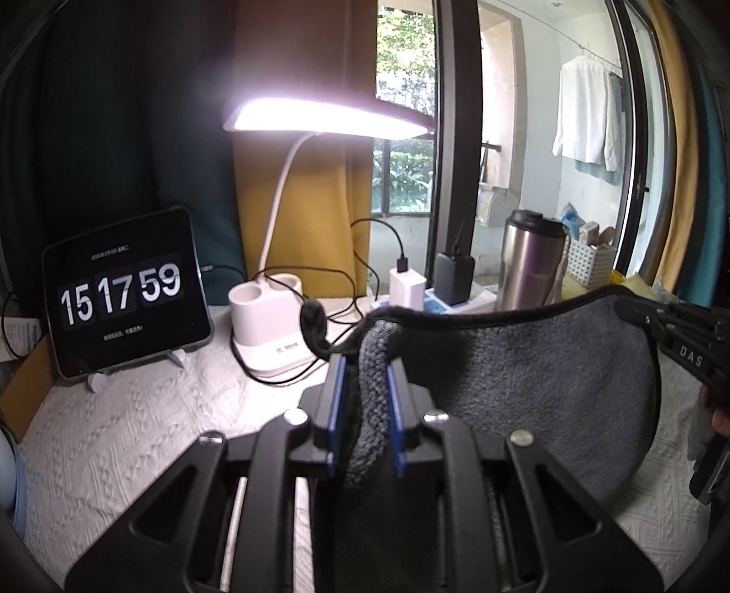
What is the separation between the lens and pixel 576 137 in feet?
3.750

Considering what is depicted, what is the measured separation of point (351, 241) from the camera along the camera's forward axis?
34.7 centimetres

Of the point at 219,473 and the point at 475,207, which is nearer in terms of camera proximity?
the point at 219,473

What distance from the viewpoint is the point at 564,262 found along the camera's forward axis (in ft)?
0.928

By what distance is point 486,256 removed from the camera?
2015mm

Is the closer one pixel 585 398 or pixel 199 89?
pixel 585 398

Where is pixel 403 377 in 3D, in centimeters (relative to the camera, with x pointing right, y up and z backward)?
(1.6, -3.2, -10.2)

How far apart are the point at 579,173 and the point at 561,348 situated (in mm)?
2403

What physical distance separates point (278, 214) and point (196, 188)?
12.4cm

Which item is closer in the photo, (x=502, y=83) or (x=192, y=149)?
(x=192, y=149)

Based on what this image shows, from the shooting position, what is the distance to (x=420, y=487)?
95mm

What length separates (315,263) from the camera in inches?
13.60

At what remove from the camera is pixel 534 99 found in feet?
4.951

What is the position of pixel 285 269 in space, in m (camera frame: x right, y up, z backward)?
(-0.095, 0.031, -0.339)

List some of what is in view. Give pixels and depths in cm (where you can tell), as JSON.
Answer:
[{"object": "dark grey towel", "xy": [548, 379], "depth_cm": 13.5}, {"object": "white textured table cover", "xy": [137, 434]}, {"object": "tablet clock", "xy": [126, 292], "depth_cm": 25.4}, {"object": "lit white desk lamp", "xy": [269, 329], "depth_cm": 31.3}]

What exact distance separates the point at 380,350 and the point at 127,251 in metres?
0.338

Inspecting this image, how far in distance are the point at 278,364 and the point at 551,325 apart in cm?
26.2

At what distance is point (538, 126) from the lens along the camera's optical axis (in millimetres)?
1643
